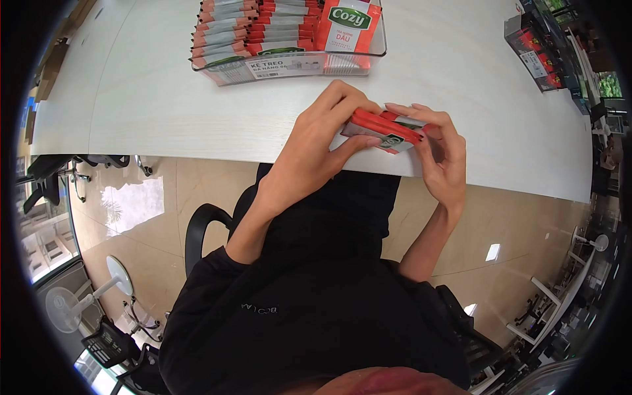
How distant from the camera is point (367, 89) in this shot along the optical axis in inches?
9.42

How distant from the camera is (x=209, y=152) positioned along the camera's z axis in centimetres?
22.4

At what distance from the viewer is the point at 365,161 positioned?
0.250 metres

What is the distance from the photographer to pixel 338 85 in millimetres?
186

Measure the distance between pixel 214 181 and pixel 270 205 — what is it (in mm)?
912

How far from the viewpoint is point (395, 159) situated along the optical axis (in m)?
0.255

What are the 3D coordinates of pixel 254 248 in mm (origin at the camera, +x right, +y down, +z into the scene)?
(-112, 102, 290)

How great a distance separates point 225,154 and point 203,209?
31.5 centimetres

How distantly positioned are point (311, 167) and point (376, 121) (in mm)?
77

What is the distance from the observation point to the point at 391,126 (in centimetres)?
18.8

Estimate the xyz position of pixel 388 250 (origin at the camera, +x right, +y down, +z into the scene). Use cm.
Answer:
(36.3, 39.0, 109.9)

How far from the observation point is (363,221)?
0.480m

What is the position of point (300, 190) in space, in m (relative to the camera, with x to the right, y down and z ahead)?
(-0.026, 0.008, 0.207)

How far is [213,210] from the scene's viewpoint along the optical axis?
0.474 metres

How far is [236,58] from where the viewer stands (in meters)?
0.161
